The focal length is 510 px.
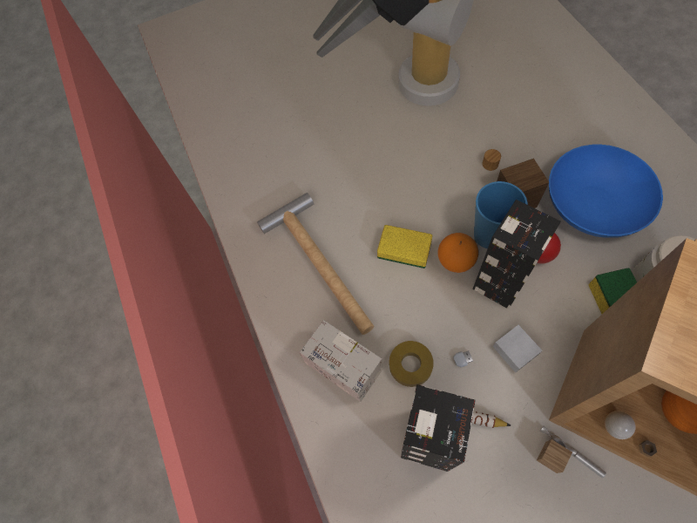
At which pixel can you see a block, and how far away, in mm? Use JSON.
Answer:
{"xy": [517, 348], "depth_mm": 818}

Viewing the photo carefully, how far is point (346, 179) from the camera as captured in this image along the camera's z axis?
1012mm

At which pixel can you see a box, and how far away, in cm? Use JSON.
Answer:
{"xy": [514, 253], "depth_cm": 71.9}

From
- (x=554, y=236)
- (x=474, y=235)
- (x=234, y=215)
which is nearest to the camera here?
(x=554, y=236)

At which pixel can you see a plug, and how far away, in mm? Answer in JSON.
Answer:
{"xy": [463, 358], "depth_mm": 837}

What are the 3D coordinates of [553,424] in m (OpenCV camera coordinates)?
(0.316, 0.252, 0.791)

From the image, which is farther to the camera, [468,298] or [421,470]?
[468,298]

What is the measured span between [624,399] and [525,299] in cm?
21.0

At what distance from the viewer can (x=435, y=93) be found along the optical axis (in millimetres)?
1044

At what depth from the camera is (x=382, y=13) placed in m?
0.563

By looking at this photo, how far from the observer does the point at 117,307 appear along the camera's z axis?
1975mm

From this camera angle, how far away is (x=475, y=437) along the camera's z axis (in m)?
0.792

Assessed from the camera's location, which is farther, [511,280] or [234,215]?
[234,215]

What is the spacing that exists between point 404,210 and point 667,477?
0.586 meters

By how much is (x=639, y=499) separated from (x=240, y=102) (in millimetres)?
1024

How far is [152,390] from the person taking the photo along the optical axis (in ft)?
2.258

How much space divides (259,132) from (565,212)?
0.627m

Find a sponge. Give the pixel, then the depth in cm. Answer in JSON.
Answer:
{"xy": [404, 246], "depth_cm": 90.9}

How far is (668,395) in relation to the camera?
29.14 inches

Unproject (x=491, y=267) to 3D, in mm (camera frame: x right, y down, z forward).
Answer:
(220, 9, 790)

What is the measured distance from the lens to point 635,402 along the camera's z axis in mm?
779
